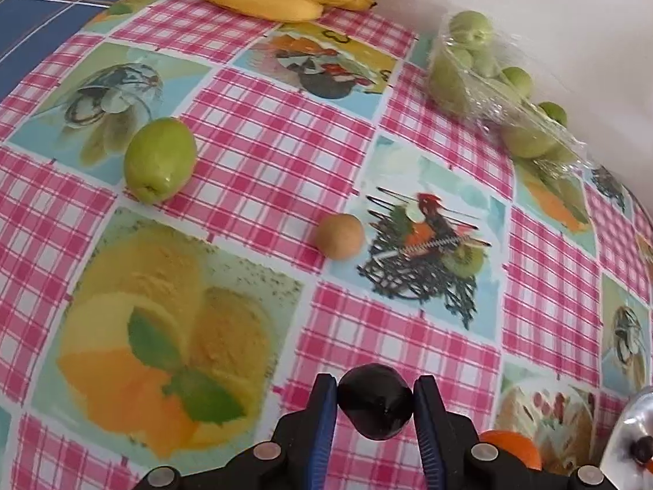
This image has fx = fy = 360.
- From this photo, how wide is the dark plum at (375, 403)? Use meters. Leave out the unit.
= 0.023
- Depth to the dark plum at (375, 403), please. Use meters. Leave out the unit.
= 0.110
